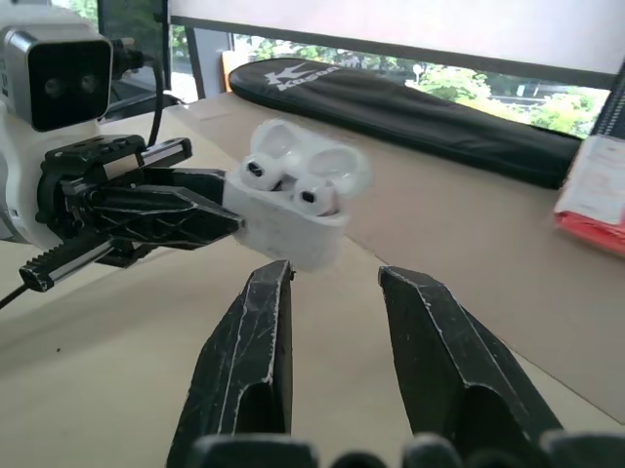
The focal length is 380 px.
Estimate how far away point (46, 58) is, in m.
0.148
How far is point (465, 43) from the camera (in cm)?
73.8
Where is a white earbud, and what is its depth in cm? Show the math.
Location: (261, 171)
Edge pixels: (242, 162), (279, 181)
Size in pixels = sqrt((279 - 242)**2 + (181 - 162)**2) = 42 px
True size ~ 1.9 cm
Depth = focal length * true size / size in pixels = 380 * 1.9 / 42 = 17.2 cm
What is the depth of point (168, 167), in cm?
22.4
